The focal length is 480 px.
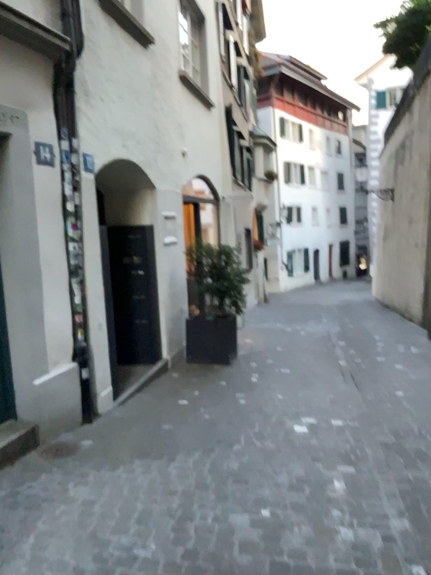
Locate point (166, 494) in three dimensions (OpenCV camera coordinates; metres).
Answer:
(-0.28, 1.24, 2.81)

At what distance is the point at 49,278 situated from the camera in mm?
3631

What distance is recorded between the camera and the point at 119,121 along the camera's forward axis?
15.8 ft

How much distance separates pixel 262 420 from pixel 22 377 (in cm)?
198

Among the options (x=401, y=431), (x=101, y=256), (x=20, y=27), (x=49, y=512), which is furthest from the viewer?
(x=101, y=256)

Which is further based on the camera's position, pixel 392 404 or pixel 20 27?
pixel 392 404

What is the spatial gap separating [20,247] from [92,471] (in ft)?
5.22

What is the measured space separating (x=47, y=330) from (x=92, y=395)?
85 centimetres

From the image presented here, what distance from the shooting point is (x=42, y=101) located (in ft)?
11.6

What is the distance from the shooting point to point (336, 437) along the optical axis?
12.2 feet

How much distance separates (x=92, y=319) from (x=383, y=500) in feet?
8.78

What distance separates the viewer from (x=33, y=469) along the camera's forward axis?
313cm

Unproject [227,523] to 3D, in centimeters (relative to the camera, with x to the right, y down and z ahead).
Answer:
(6, 126, 250)

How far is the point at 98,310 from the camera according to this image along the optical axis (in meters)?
4.31

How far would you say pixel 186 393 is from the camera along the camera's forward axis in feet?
16.3

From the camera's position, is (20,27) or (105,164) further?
(105,164)

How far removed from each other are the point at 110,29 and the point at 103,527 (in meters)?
4.44

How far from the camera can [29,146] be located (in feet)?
11.0

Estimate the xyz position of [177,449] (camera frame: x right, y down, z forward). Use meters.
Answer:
(-0.27, 1.21, 3.47)

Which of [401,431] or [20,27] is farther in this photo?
[401,431]

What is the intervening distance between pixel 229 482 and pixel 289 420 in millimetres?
1313

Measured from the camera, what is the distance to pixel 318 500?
108 inches

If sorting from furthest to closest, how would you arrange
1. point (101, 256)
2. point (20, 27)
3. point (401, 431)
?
1. point (101, 256)
2. point (401, 431)
3. point (20, 27)
